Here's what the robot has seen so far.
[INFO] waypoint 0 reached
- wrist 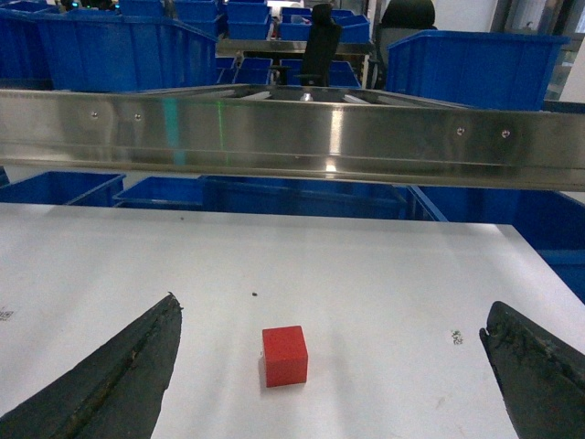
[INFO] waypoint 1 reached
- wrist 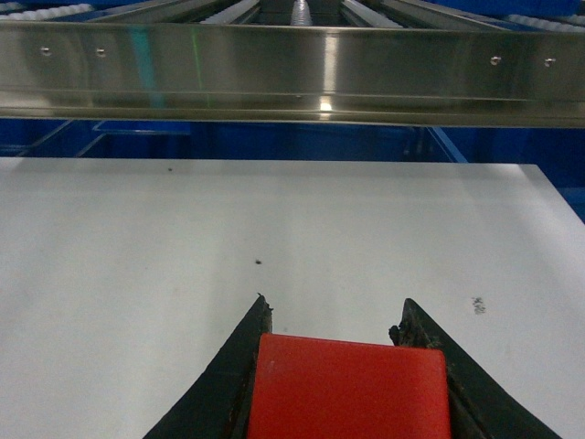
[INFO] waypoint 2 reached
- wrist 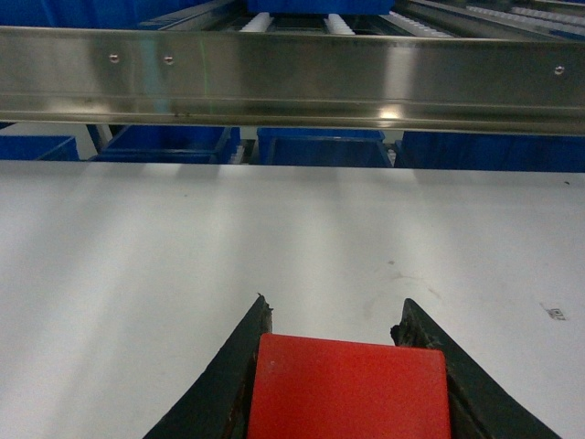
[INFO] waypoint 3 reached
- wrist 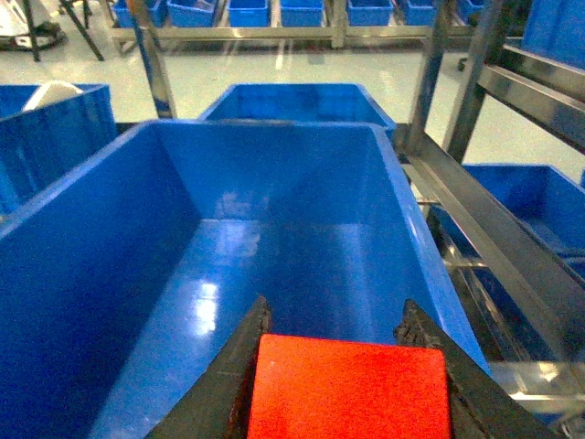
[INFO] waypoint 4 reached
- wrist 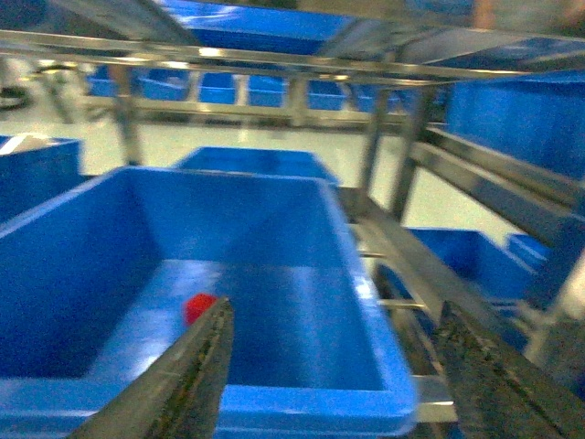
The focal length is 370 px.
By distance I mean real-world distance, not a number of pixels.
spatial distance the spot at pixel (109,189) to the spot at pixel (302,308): 0.342 meters
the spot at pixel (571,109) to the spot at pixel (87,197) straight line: 0.802 meters
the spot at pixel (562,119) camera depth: 0.665 meters
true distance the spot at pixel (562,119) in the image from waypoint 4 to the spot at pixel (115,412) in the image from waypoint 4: 0.822 meters
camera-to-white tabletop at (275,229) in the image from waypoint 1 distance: 0.418 meters
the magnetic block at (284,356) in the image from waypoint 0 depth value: 0.299 meters
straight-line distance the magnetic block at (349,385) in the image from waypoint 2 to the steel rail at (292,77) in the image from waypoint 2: 0.379 meters
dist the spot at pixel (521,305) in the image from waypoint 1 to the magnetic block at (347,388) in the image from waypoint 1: 0.358 meters
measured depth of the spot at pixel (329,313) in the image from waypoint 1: 0.339 meters
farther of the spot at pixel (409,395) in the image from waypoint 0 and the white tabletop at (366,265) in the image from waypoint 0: The white tabletop at (366,265) in the image from waypoint 0
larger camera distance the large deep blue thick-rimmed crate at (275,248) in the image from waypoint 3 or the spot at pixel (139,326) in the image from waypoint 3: The large deep blue thick-rimmed crate at (275,248) in the image from waypoint 3
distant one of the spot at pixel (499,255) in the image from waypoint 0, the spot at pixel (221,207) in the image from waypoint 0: The spot at pixel (221,207) in the image from waypoint 0
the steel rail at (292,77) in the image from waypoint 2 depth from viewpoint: 0.393 meters
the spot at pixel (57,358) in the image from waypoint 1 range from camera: 0.304 meters
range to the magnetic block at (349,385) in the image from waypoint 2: 0.065 meters
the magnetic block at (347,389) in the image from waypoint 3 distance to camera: 0.065 meters
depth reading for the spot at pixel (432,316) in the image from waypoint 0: 0.395 meters
